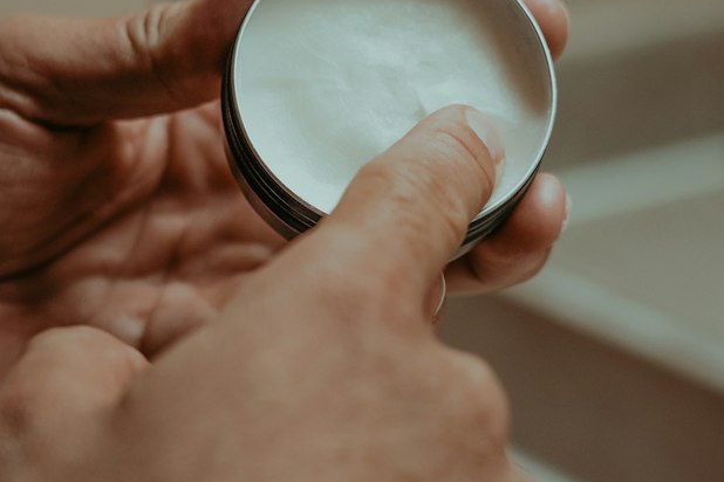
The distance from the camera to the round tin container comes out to 544 millimetres.
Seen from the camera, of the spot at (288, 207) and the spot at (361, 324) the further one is the spot at (288, 207).
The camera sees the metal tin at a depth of 549 millimetres.
